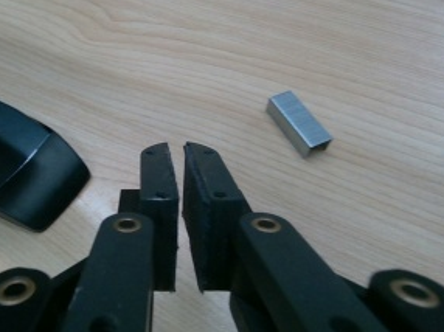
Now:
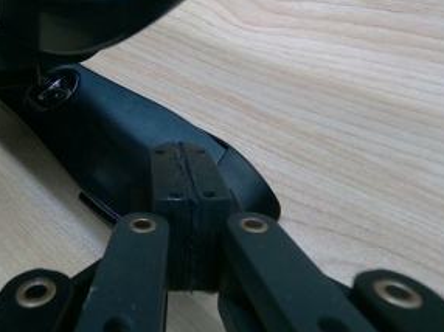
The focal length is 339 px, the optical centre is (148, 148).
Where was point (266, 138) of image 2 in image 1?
[91, 124]
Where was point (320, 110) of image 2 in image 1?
[130, 102]
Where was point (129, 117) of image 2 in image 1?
out of view
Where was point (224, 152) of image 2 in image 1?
[49, 134]
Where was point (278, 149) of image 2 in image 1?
[98, 131]
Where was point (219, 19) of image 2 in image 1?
[70, 36]
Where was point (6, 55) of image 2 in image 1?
out of view
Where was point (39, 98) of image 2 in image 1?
out of view
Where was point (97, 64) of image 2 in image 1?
out of view
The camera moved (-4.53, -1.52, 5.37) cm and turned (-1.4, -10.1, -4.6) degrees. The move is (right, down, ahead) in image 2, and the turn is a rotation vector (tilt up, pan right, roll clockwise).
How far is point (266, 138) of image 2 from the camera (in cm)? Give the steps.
Match in image 1: (91, 124)
Lens distortion: small
With the camera's turn undone = (91, 124) rotated by (1.4, 10.1, 4.6) degrees = (154, 114)
Disparity in x = 154 - 266 = -112 px
Pixels from centre = 154 - 148 = 6 px
Depth = (focal length * move right - pixels from centre * move ahead) / disparity = (339 * (-4.53) - 6 * 5.37) / (-112) = (-1535.67 - 32.22) / (-112) = -1567.89 / (-112) = 14.0 cm
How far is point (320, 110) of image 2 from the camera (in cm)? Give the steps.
Match in image 1: (130, 102)
Lens distortion: small
With the camera's turn undone = (130, 102) rotated by (1.4, 10.1, 4.6) degrees = (194, 94)
Disparity in x = 194 - 320 = -126 px
Pixels from centre = 194 - 148 = 46 px
Depth = (focal length * move right - pixels from centre * move ahead) / disparity = (339 * (-4.53) - 46 * 5.37) / (-126) = (-1535.67 - 247.02) / (-126) = -1782.69 / (-126) = 14.1 cm
